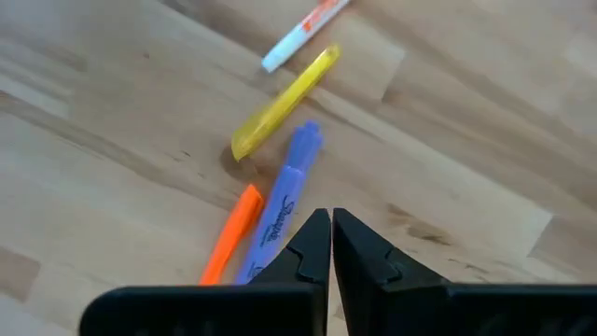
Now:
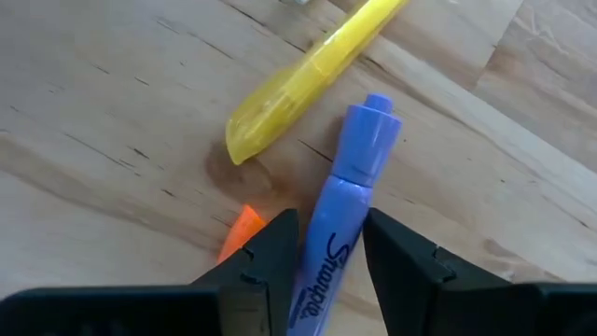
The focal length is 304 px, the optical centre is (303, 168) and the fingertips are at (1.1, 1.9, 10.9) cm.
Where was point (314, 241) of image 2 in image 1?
[275, 199]
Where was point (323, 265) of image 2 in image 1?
[280, 212]
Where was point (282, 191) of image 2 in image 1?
[263, 174]
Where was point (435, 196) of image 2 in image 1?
[352, 176]
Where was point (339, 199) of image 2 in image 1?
[289, 177]
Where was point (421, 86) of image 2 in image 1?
[341, 112]
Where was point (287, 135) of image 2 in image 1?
[265, 143]
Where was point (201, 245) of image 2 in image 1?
[220, 204]
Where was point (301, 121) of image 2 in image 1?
[272, 135]
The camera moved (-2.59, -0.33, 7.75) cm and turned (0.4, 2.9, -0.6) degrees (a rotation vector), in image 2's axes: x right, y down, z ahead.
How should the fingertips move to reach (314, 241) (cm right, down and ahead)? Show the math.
Same point in image 1: (275, 199)
Lens distortion: small
Corrected for the turn = (275, 199) rotated by (-0.4, -2.9, 0.6) degrees = (259, 201)
Disparity in x = 259 − 314 = -55 px
Pixels from centre = 259 − 303 = -44 px
Depth = (focal length × move right − pixels from centre × move ahead) / disparity = (304 × (-2.59) − (-44) × 7.75) / (-55) = (-787.36 − (-341)) / (-55) = -446.36 / (-55) = 8.1 cm
Right of the camera = (x − centre x) × depth / focal length = (314 − 303) × 8.1 / 304 = 0.3 cm
Down from the camera = (y − centre y) × depth / focal length = (241 − 168) × 8.1 / 304 = 1.9 cm
From the fingertips = (right, down, depth) − fingertips = (0.3, 1.9, 8.1) − (1.1, 1.9, 10.9) = (-0.8, 0.0, -2.8) cm
If I closed now, would that point be between the fingertips? maybe
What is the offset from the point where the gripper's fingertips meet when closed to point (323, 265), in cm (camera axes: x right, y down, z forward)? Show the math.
Same point in image 1: (280, 212)
Lens distortion: small
Corrected for the turn = (280, 212) rotated by (-0.4, -2.9, 0.6) degrees = (264, 214)
Disparity in x = 264 − 323 = -59 px
Pixels from centre = 264 − 303 = -39 px
Depth = (focal length × move right − pixels from centre × move ahead) / disparity = (304 × (-2.59) − (-39) × 7.75) / (-59) = (-787.36 − (-302.25)) / (-59) = -485.11 / (-59) = 8.2 cm
Right of the camera = (x − centre x) × depth / focal length = (323 − 303) × 8.2 / 304 = 0.5 cm
Down from the camera = (y − centre y) × depth / focal length = (265 − 168) × 8.2 / 304 = 2.6 cm
From the fingertips = (right, down, depth) − fingertips = (0.5, 2.6, 8.2) − (1.1, 1.9, 10.9) = (-0.6, 0.7, -2.7) cm
If I closed now, would that point be between the fingertips? maybe
